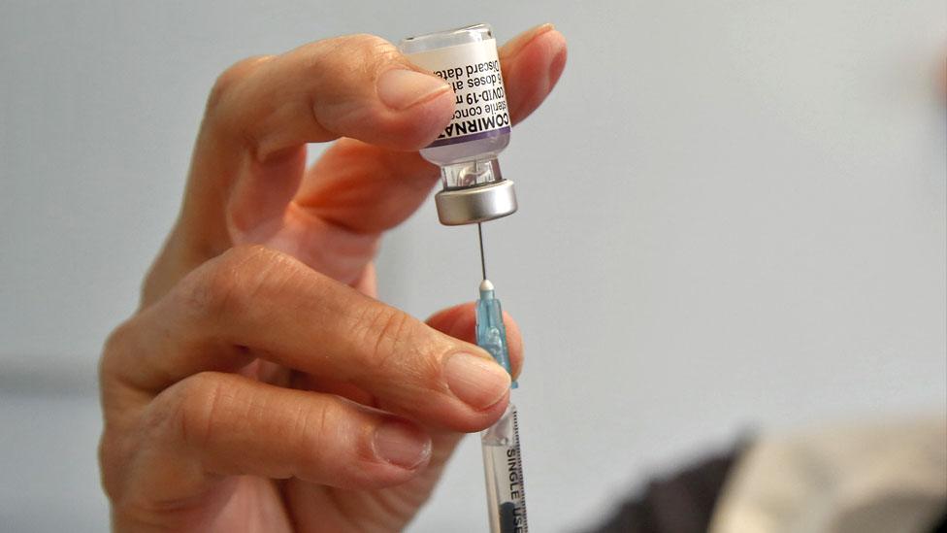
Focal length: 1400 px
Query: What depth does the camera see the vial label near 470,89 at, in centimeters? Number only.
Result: 22.8
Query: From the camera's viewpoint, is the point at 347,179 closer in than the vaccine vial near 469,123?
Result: Nope.
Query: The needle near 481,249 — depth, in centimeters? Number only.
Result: 24.3
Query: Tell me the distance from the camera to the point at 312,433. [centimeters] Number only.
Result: 23.1
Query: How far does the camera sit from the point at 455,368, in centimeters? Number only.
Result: 22.7
